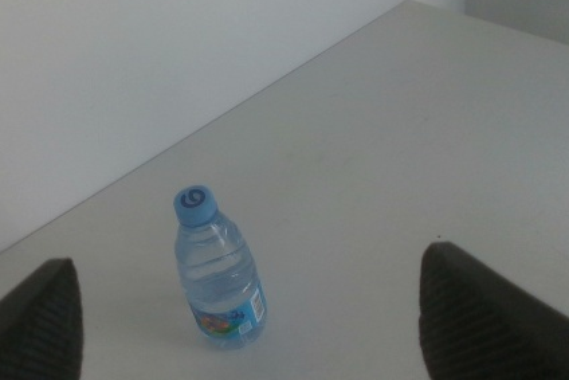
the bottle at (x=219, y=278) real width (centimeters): 6
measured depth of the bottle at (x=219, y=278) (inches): 19
